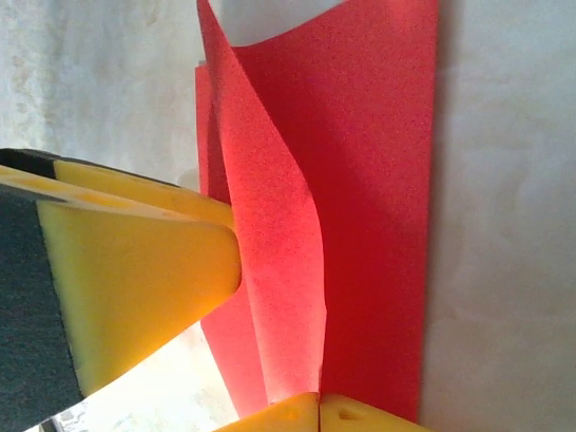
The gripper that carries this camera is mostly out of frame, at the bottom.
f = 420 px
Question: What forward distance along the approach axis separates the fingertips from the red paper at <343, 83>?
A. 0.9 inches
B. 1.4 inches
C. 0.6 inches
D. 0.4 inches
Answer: B.

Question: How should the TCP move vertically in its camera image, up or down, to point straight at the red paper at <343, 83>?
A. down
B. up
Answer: B.

